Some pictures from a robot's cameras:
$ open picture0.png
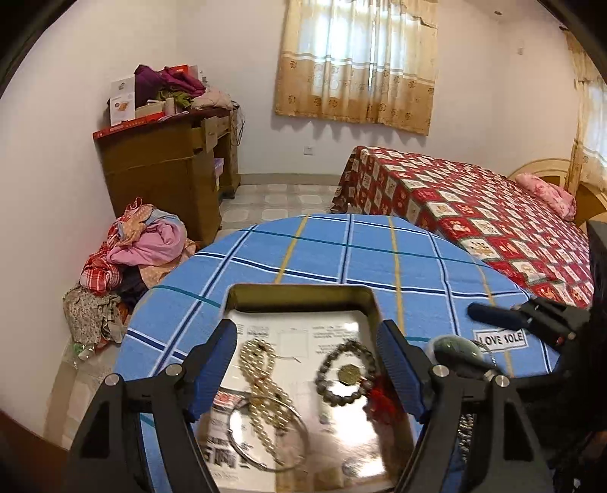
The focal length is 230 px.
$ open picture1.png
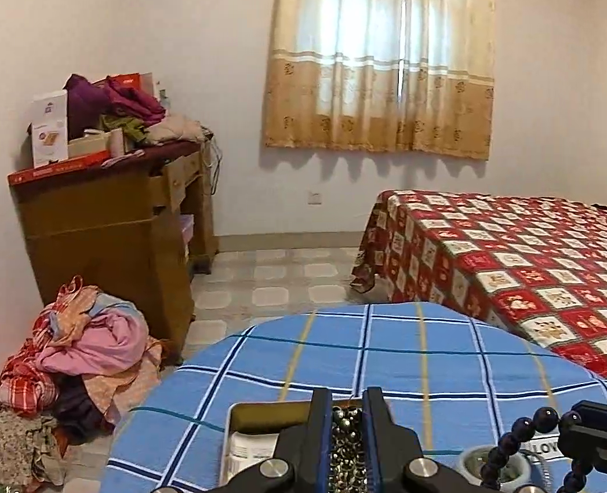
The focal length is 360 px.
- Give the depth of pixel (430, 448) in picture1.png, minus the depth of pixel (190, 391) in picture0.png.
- 22 centimeters
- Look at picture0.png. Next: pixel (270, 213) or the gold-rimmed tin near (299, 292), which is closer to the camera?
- The gold-rimmed tin near (299, 292)
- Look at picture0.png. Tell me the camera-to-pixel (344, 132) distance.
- Approx. 191 centimeters
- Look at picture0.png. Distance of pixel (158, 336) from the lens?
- Approx. 20 centimeters
